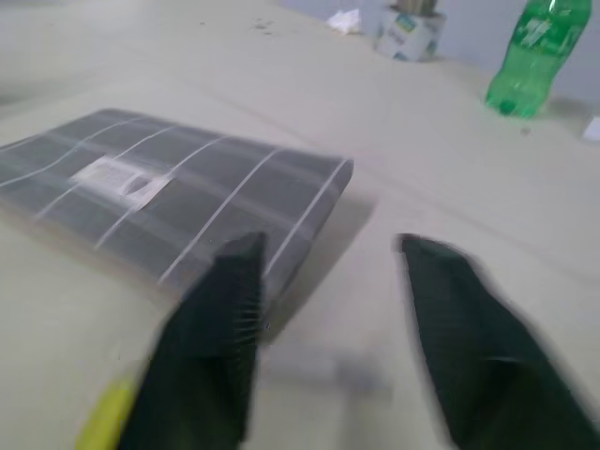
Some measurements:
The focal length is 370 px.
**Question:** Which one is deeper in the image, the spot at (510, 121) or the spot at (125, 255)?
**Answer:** The spot at (510, 121).

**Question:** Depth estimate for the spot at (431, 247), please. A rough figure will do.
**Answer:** 9 cm.

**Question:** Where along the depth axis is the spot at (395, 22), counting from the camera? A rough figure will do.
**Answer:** 52 cm.

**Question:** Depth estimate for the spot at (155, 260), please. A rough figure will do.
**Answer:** 17 cm.

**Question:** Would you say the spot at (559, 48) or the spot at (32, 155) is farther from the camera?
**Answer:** The spot at (559, 48).

